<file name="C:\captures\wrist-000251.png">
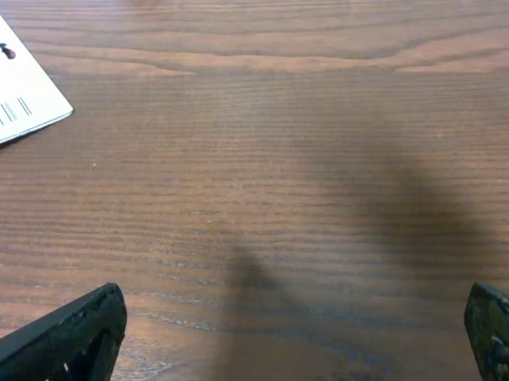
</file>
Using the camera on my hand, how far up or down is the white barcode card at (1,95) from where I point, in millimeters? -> 33 mm up.
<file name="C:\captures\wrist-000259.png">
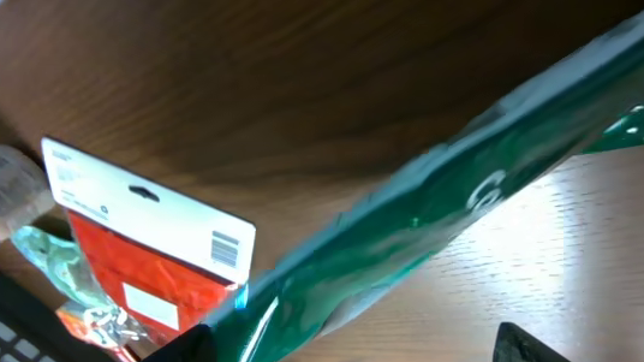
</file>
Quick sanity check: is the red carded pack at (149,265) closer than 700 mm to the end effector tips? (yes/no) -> Yes.
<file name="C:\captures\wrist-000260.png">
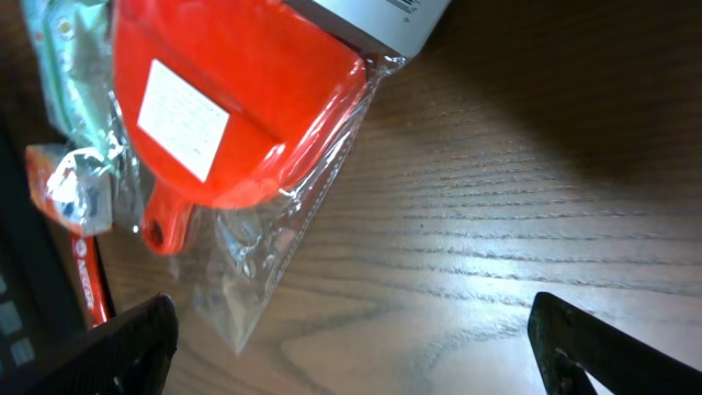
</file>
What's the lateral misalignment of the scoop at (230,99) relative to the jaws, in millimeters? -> 59 mm to the left.
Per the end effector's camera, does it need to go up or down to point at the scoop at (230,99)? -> Up.
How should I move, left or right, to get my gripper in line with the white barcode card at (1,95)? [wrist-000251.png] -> Left.
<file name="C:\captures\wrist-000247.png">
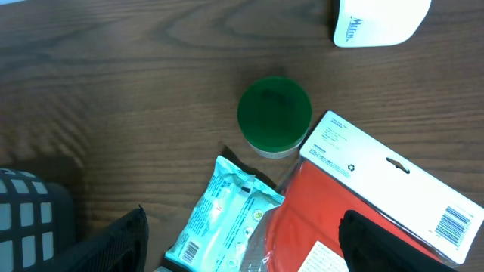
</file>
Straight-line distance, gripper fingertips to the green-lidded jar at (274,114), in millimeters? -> Approx. 132 mm.
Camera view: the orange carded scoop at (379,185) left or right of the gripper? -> Right.
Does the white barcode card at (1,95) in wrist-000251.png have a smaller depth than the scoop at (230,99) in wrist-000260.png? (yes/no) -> No.
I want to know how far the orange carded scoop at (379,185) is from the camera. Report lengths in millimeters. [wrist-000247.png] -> Approx. 259 mm.
